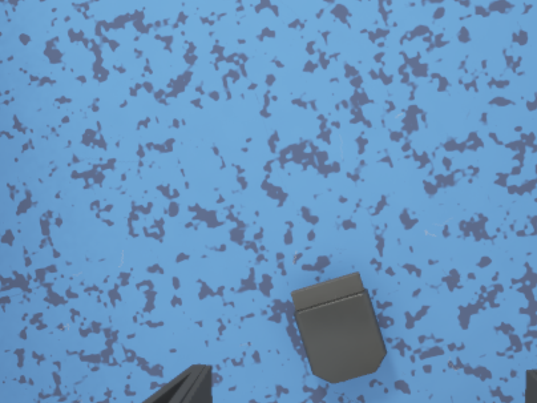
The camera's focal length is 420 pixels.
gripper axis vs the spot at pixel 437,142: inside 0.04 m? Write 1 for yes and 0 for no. 0
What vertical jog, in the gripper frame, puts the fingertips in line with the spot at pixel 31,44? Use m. 0.113 up
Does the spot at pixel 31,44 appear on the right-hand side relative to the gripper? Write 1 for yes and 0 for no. 0
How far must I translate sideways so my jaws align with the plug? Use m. 0.006 to the left
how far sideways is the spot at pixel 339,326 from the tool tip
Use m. 0.006 to the left
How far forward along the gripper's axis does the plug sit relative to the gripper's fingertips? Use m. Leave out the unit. 0.056
